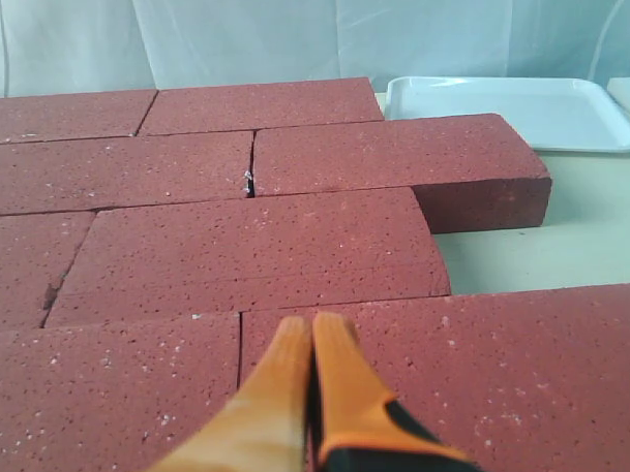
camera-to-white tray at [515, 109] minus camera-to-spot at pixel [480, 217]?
18.5 centimeters
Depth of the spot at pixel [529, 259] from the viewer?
39.3 centimeters
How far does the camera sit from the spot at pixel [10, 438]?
23.9 centimeters
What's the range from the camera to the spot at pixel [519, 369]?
25.6 centimeters
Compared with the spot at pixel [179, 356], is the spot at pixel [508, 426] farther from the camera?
No
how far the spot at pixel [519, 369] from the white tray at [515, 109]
42.5 centimeters
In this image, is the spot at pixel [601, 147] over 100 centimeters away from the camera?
No
